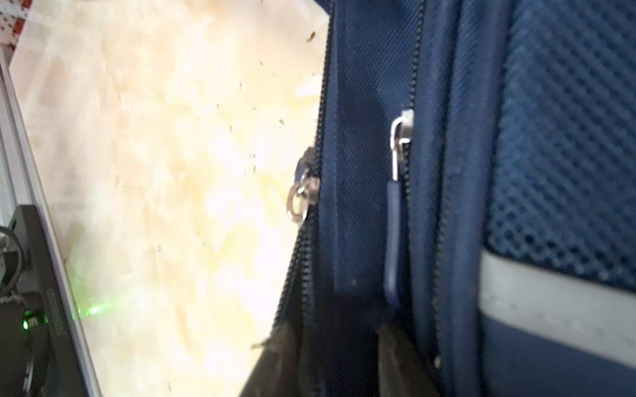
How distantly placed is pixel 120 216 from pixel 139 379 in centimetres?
8.5

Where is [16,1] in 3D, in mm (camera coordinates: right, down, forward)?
(-312, -191, 363)

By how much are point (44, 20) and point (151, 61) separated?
8.03 inches

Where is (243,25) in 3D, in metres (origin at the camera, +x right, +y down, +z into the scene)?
(-0.035, -0.078, 0.165)

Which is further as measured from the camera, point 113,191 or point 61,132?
point 61,132

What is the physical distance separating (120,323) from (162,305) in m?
0.042

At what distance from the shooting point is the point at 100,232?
23.9cm

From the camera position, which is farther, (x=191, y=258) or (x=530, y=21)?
(x=191, y=258)

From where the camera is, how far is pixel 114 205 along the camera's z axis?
231 mm

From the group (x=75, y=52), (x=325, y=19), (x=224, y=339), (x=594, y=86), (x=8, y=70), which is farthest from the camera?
(x=8, y=70)

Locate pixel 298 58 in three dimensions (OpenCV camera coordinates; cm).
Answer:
(-0.8, -5.4, 14.4)

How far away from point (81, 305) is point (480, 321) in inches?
10.18

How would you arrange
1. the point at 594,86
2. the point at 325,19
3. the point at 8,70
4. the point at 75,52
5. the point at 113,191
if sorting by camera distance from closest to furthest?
1. the point at 594,86
2. the point at 325,19
3. the point at 113,191
4. the point at 75,52
5. the point at 8,70

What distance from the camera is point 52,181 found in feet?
0.961

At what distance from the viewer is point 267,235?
0.499 ft

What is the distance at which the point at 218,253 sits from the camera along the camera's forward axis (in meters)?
0.170

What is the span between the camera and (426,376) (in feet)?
0.255

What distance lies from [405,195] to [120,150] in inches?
8.12

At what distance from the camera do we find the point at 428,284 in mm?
80

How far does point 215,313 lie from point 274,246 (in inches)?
1.81

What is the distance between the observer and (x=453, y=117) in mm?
71

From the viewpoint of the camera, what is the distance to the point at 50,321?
250 mm

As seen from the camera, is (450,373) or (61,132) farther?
(61,132)
